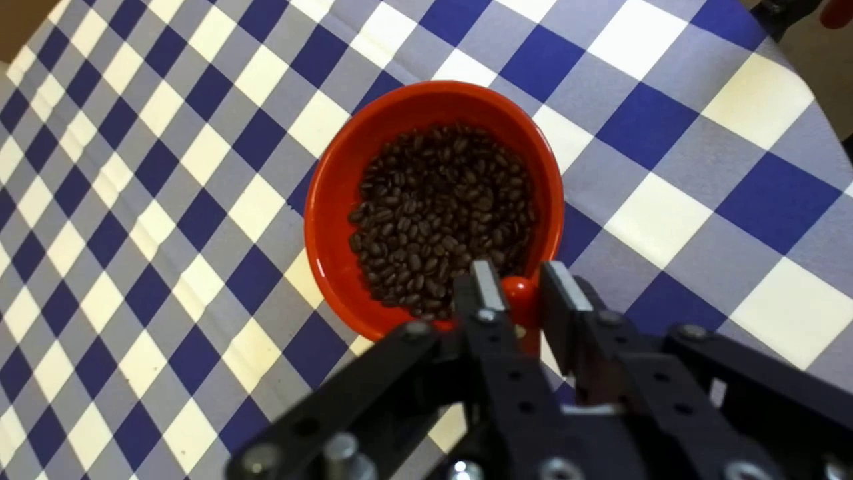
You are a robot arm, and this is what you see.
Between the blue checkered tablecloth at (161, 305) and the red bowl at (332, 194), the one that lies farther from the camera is the blue checkered tablecloth.
